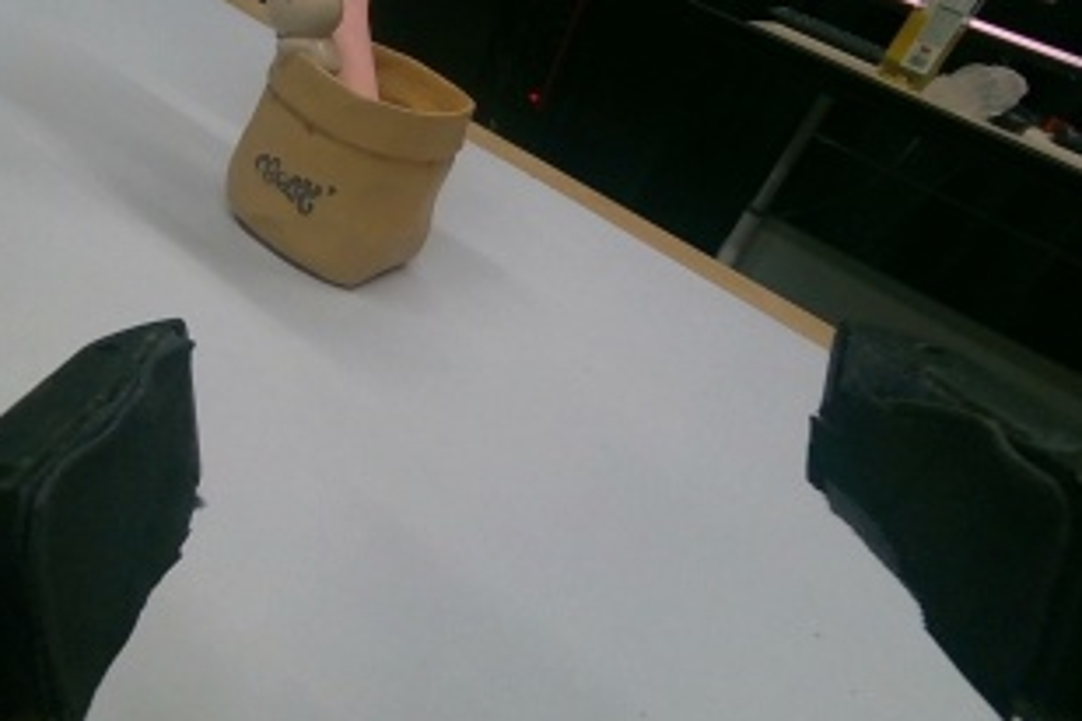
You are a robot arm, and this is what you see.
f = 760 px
**Question:** Would you mind estimating how wide the small tan pouch is? Answer in a sentence.
**Answer:** Measured across, the small tan pouch comes to 7.6 cm.

**Question:** Compute the depth of the small tan pouch in camera coordinates. Answer in a sentence.
**Answer:** The range from the camera to the small tan pouch is 27.4 cm.

